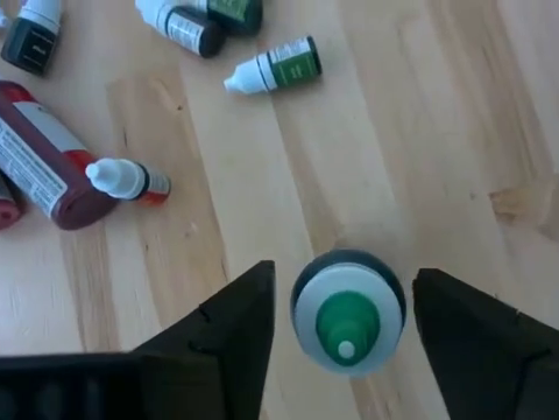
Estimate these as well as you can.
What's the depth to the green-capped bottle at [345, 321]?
About 84 millimetres.
